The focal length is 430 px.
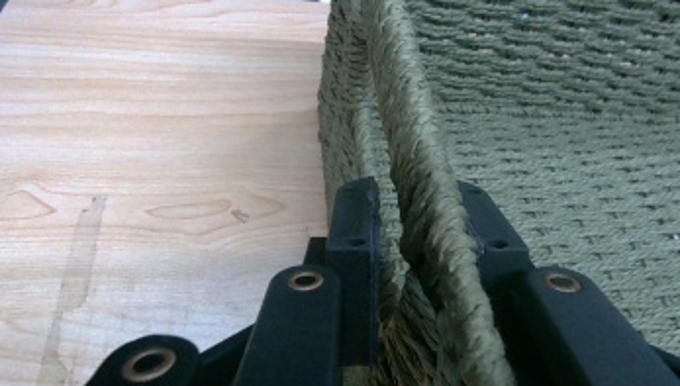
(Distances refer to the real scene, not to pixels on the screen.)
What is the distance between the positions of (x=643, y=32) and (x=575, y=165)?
3.56 inches

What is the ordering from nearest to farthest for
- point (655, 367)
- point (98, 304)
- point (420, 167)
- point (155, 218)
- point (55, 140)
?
point (655, 367) → point (420, 167) → point (98, 304) → point (155, 218) → point (55, 140)

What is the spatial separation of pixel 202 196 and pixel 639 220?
0.229 meters

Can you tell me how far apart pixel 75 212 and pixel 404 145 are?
169mm

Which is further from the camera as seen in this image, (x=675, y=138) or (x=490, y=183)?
(x=675, y=138)

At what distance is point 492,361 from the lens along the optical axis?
5.9 centimetres

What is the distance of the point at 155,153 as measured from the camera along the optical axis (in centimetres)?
22.1

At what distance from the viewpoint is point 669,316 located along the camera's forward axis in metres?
0.185

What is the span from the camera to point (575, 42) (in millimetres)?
241

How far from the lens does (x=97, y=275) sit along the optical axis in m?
0.177

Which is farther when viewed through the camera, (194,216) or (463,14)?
(463,14)

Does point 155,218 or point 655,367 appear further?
point 155,218

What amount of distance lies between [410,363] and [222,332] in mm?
107

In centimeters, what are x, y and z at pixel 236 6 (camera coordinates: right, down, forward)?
(-7.4, -13.5, 31.5)

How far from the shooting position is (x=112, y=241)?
18.7 cm

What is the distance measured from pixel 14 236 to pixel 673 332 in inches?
11.39

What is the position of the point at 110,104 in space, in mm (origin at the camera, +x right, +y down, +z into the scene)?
(-123, -48, 239)

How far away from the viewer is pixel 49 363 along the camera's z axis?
15.5 cm

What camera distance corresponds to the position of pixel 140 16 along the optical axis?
0.293m

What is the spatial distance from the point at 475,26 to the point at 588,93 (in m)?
0.097

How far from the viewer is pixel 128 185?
0.207 metres

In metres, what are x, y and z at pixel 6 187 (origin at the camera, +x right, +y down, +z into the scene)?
(-0.148, -0.002, 0.199)

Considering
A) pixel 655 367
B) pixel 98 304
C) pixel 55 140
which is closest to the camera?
pixel 655 367
